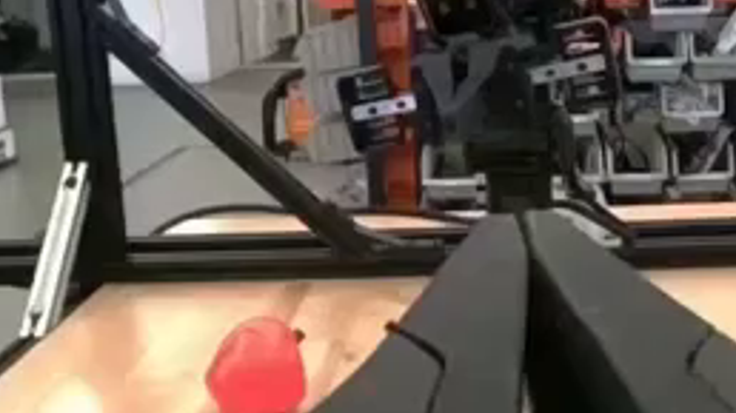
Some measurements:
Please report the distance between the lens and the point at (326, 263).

That's 83.5 cm.

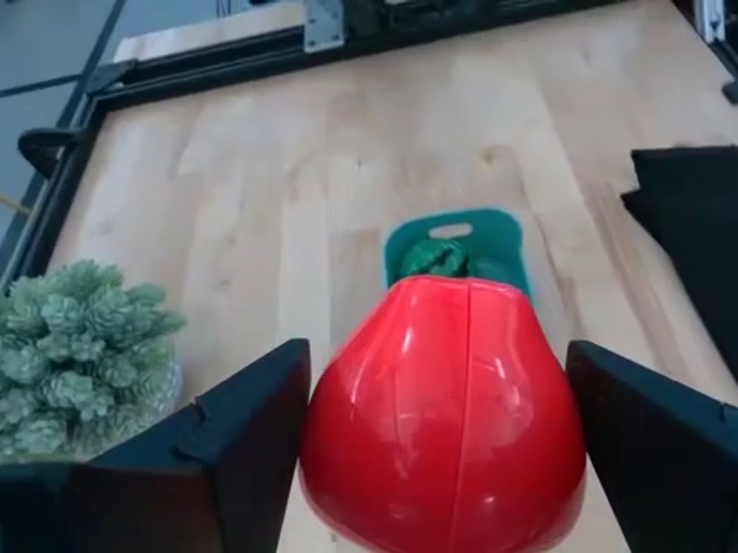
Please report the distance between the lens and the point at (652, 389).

That's 7.8 cm.

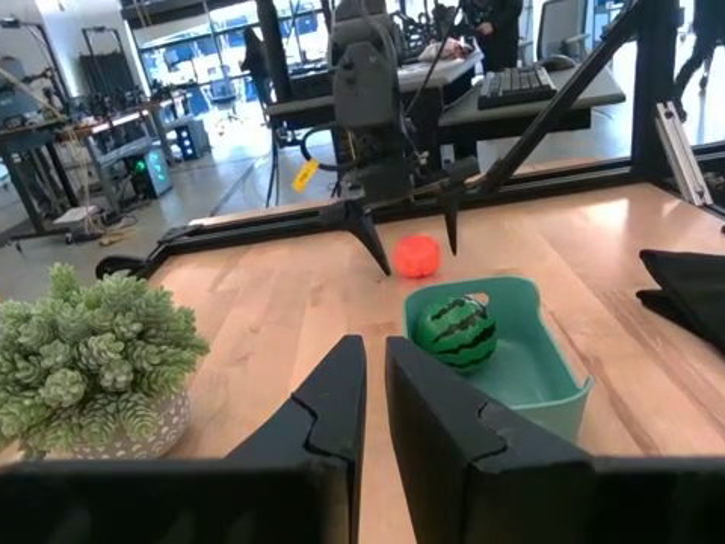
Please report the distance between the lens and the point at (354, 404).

That's 7.3 cm.

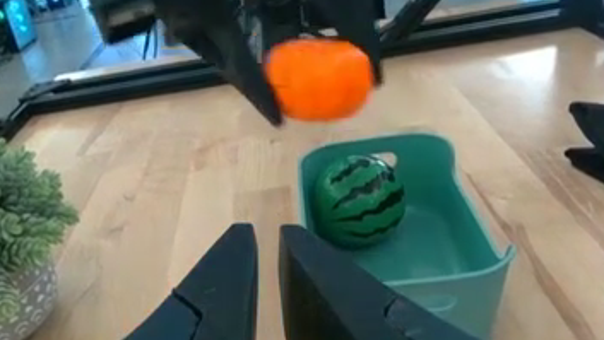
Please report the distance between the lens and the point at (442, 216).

That's 39.3 cm.

